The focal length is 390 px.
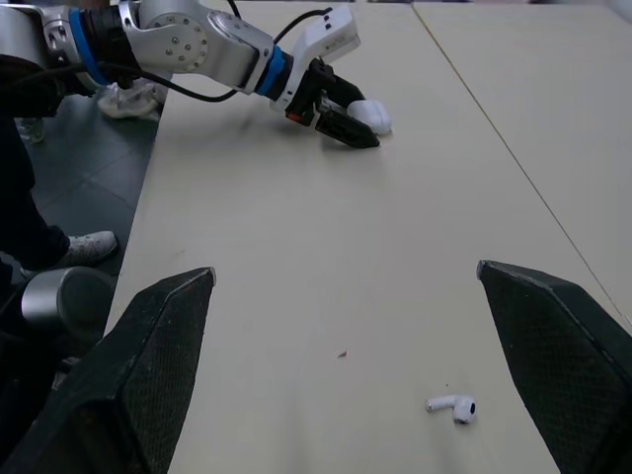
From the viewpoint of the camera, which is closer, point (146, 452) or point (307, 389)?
point (146, 452)

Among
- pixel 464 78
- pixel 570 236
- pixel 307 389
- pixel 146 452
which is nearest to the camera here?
pixel 146 452

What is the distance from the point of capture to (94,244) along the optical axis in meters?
1.048

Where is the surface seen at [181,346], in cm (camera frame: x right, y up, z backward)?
(-2.8, -2.2, -7.9)

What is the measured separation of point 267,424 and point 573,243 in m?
0.298

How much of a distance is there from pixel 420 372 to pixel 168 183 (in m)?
0.273

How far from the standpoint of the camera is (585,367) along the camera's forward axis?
64 mm

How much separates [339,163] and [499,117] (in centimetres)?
21.4

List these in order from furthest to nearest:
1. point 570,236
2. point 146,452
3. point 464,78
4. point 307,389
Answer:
point 464,78 → point 570,236 → point 307,389 → point 146,452

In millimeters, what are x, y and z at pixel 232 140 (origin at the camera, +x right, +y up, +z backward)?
(-90, 103, -403)

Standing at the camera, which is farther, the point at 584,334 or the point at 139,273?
the point at 139,273

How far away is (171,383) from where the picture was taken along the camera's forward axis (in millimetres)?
73

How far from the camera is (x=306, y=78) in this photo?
1.189ft

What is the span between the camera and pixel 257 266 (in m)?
0.302

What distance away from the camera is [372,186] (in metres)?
0.370

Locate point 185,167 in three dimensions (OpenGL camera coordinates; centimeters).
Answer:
(-13.0, 7.0, -37.4)

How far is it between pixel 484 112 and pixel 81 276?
497 mm

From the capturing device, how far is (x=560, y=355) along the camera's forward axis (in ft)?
0.231

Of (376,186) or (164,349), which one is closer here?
(164,349)

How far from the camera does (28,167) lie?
812 millimetres

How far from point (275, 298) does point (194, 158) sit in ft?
0.604

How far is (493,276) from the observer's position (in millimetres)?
98

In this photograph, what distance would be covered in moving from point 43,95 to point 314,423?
12.76 inches
